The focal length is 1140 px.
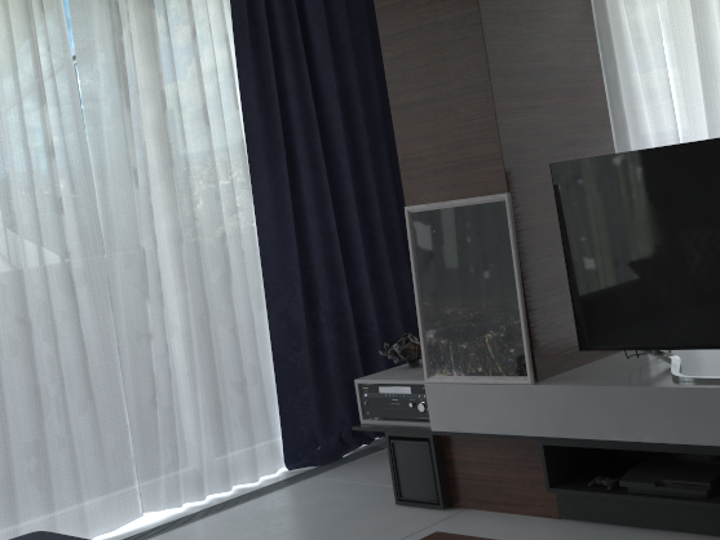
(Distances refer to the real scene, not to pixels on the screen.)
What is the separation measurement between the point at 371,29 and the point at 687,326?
2.96m

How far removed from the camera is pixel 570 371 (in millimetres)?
4459

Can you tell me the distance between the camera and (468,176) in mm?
4392

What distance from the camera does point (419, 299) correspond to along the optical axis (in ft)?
15.1

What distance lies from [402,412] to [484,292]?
708 mm

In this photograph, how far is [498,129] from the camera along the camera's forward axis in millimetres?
4270

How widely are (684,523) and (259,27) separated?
307cm

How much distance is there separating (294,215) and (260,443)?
3.79 feet

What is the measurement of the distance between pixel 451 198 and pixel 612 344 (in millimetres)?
794

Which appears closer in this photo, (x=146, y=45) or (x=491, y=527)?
(x=491, y=527)

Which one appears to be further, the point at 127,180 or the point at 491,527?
the point at 127,180

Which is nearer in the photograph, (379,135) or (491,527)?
(491,527)

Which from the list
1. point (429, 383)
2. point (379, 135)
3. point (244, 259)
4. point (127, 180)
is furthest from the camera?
point (379, 135)

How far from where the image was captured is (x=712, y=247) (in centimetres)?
396

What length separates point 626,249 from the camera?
4172 millimetres

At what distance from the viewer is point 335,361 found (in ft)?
19.6

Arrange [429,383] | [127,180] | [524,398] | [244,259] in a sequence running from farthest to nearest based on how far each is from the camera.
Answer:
1. [244,259]
2. [127,180]
3. [429,383]
4. [524,398]

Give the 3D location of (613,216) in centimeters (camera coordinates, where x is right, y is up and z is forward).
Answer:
(90, 20, 418)

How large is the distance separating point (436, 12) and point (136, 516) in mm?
2496

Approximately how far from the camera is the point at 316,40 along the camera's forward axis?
595cm

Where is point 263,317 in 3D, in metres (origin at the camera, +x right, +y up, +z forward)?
(-0.48, -0.23, 5.64)

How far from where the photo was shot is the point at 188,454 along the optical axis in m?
5.24

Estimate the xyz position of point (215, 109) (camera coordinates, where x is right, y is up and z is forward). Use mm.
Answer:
(-702, 781, 5478)
